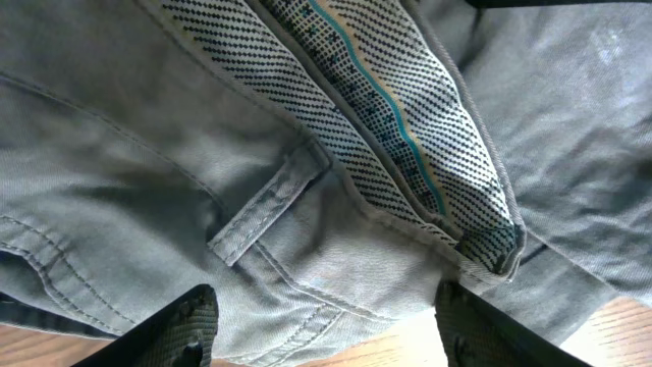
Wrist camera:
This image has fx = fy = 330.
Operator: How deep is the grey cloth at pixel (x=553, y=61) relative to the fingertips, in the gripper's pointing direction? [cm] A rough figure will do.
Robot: around 5 centimeters
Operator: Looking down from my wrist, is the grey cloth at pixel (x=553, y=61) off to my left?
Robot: no
